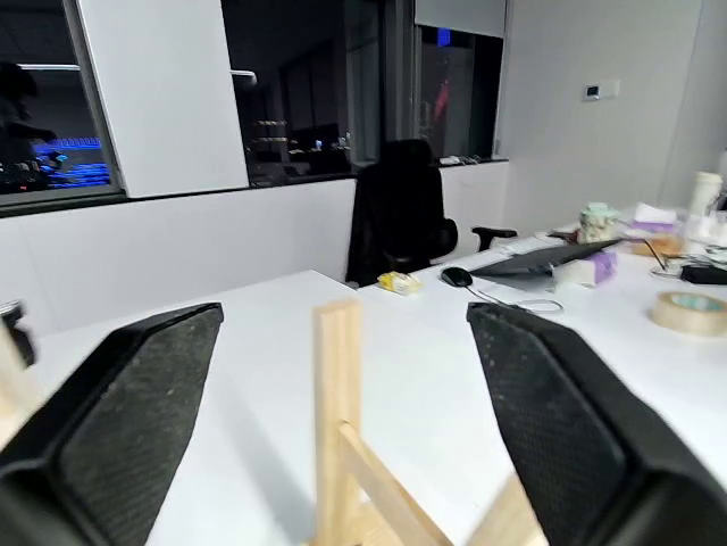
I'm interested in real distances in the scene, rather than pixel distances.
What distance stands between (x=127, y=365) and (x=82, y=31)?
1.574m

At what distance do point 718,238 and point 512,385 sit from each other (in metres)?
1.357

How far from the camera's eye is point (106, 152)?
4.241 ft

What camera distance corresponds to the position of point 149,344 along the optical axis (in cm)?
6.8

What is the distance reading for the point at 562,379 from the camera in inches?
2.41

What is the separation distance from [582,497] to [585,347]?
0.085 ft

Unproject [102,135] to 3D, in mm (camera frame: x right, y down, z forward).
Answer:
(-917, -573, 1261)

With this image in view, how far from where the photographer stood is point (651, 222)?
3.500 ft

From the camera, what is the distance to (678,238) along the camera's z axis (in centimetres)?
96.5

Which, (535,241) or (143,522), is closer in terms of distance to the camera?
(143,522)

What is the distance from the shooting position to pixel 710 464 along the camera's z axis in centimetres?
36.2

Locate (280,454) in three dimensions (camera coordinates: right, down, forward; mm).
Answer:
(-89, 195, 418)

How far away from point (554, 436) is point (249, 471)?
410 millimetres

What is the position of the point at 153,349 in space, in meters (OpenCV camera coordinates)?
(-0.040, 0.011, 0.069)

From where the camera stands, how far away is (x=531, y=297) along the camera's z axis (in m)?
0.779

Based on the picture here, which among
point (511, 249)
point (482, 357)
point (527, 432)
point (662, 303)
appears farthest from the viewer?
point (511, 249)

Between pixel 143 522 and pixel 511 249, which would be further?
pixel 511 249

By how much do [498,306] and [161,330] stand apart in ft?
0.266

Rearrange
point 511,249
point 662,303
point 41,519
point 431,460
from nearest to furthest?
1. point 41,519
2. point 431,460
3. point 662,303
4. point 511,249

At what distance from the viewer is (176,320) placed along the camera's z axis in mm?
80

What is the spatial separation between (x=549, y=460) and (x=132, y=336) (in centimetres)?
8.4

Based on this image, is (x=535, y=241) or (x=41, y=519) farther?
(x=535, y=241)

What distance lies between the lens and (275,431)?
45.1cm
